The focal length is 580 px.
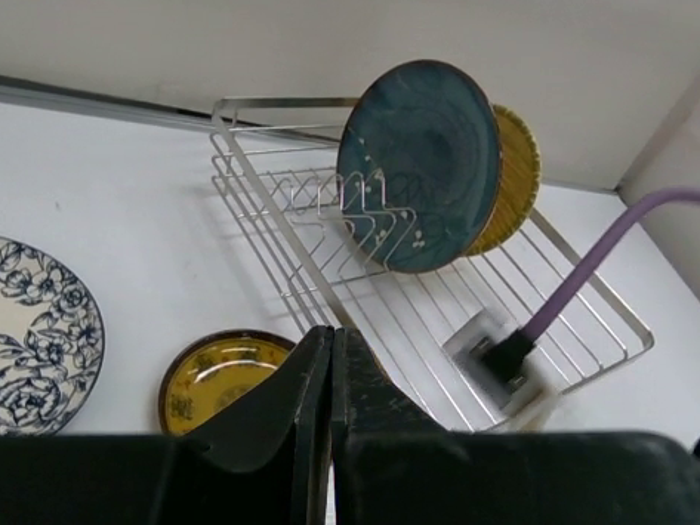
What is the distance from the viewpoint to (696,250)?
0.923 meters

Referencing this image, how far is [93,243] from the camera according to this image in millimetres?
534

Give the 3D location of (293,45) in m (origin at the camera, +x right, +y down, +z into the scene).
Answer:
(-0.068, -0.264, 0.706)

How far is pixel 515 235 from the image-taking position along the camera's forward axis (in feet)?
2.633

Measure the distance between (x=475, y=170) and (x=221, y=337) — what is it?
270 millimetres

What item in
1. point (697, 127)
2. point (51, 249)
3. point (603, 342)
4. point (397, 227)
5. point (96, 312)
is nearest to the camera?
point (96, 312)

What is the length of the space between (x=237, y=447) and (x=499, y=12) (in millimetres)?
782

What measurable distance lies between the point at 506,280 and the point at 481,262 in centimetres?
3.8

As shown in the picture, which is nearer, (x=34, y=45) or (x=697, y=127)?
(x=34, y=45)

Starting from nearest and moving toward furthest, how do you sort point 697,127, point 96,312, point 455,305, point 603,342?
point 96,312 → point 455,305 → point 603,342 → point 697,127

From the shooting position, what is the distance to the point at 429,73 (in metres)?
0.551

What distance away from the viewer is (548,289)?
2.445 ft

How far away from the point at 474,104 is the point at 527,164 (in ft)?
0.418

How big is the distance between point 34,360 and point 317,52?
483 millimetres

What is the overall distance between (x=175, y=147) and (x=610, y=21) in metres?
0.609

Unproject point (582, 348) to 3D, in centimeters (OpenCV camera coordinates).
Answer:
(27.9, 10.3, 68.8)

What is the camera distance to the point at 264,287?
0.573 m

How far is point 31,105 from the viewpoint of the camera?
63.3 centimetres

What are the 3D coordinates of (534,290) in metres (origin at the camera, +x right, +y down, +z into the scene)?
(0.235, 0.036, 0.733)

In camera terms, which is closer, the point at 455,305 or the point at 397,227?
the point at 397,227

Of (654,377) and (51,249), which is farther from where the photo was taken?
(654,377)

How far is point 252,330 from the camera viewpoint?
518 millimetres

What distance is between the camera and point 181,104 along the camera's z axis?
2.380ft
